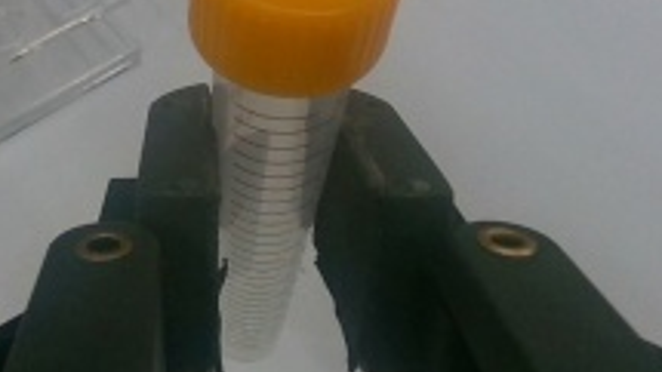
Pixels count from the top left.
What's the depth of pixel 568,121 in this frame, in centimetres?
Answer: roughly 24.4 cm
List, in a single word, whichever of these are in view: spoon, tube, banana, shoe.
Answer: Tube
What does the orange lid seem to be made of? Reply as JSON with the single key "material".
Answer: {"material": "plastic"}
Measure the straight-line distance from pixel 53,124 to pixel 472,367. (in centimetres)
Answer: roughly 19.0 cm
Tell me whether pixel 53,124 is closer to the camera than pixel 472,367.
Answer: no
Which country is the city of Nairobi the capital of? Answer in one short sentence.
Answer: Nairobi is the capital of Kenya.
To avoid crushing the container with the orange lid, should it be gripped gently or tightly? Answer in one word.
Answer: Gently
